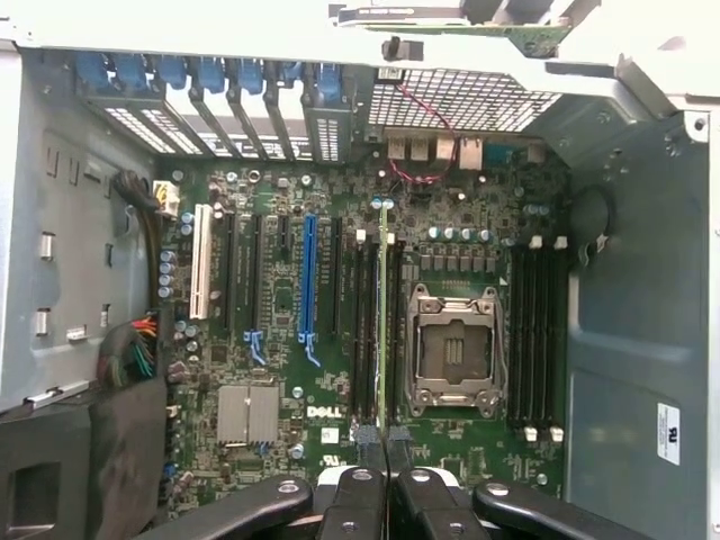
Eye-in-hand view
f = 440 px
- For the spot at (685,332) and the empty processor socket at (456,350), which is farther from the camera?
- The empty processor socket at (456,350)
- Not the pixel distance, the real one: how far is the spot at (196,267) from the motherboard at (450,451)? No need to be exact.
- 0.24 metres
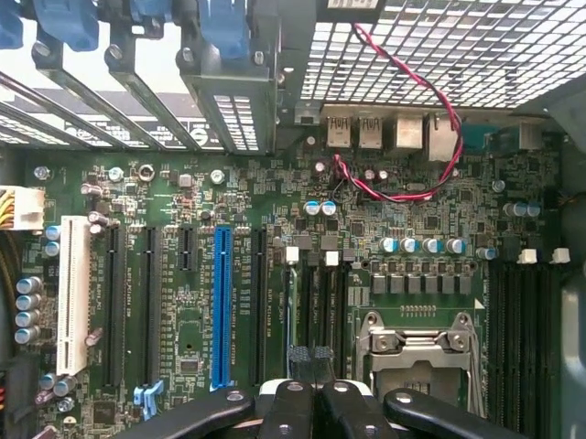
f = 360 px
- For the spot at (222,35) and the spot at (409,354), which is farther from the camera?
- The spot at (409,354)
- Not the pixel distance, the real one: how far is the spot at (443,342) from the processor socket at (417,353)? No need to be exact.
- 0.02 metres
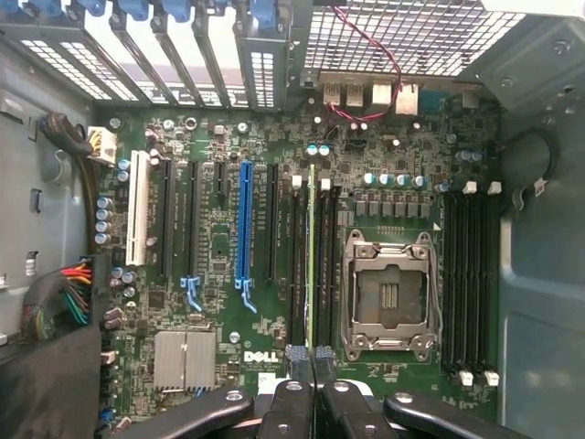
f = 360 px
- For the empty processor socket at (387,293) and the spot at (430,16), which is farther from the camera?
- The empty processor socket at (387,293)
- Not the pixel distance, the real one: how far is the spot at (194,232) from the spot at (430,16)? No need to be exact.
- 0.21 metres
